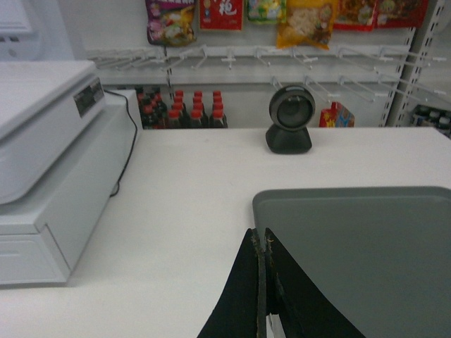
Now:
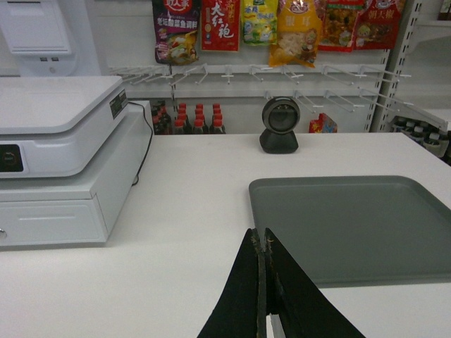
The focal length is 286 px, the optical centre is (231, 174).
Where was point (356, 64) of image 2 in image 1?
[375, 45]
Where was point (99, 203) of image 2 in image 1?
[53, 234]
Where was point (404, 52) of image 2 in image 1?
[432, 31]
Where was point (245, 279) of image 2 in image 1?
on the gripper
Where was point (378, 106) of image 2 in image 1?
[398, 93]
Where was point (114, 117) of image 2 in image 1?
[82, 115]
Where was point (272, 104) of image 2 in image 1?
[282, 95]
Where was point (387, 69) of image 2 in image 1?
[411, 51]
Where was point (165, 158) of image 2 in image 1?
[154, 160]
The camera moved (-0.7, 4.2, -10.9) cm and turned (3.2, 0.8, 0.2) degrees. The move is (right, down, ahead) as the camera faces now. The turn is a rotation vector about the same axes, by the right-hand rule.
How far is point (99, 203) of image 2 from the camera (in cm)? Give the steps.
Match in image 1: (53, 234)
Lens distortion: small
Without the rotation = (53, 234) rotated by (-3.2, -0.8, -0.2) degrees = (45, 252)
Parallax in x = 45 − 99 = -54 px
Pixels from centre = 45 − 231 = -186 px
Depth = (focal length × move right − pixels from centre × move ahead) / parallax = (286 × (-0.7) − (-186) × (-10.9)) / (-54) = (-200.2 − 2027.4) / (-54) = -2227.6 / (-54) = 41.3 cm
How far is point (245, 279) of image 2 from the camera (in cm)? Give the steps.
Match in image 1: it moves with the camera, so can't triangulate
Estimated depth ≈ 7.4 cm
